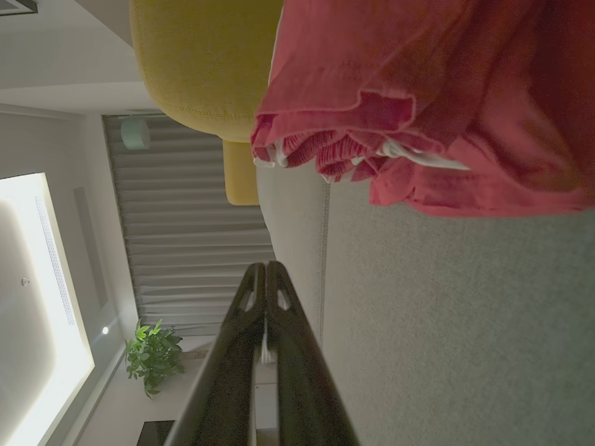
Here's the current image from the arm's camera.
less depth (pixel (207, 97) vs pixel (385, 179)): pixel (385, 179)
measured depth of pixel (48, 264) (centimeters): 276
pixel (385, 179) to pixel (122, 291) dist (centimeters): 456
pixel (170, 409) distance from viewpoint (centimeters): 298
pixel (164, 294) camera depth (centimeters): 405
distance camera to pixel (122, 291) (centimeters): 391
